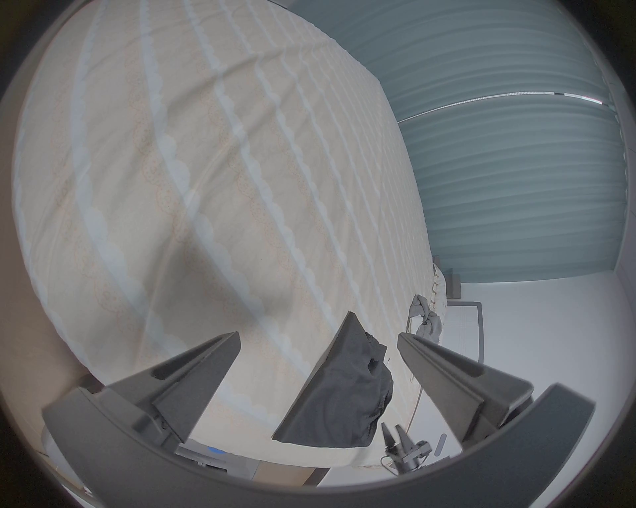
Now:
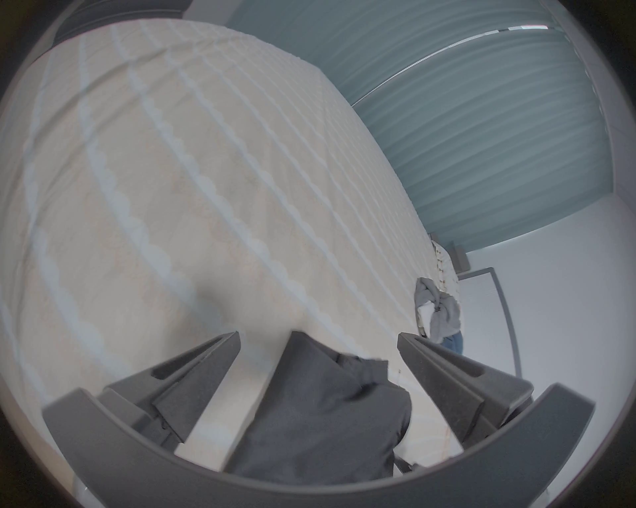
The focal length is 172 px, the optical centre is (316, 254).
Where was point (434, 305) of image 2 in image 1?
[423, 319]
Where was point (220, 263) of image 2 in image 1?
[327, 265]
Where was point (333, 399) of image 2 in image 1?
[361, 359]
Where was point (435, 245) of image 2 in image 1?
[436, 269]
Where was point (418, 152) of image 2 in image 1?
[443, 182]
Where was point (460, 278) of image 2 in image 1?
[449, 303]
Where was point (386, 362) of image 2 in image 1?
[385, 348]
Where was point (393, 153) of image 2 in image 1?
[421, 176]
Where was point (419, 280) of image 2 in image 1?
[416, 296]
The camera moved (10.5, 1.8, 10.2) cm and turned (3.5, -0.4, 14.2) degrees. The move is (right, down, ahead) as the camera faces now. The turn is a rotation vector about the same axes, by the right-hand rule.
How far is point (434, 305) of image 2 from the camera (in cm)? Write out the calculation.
Same point in image 1: (423, 319)
Lens distortion: too large to triangulate
Estimated depth ≈ 47.3 cm
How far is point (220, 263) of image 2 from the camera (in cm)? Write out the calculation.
Same point in image 1: (327, 265)
Lens distortion: too large to triangulate
Estimated depth ≈ 13.7 cm
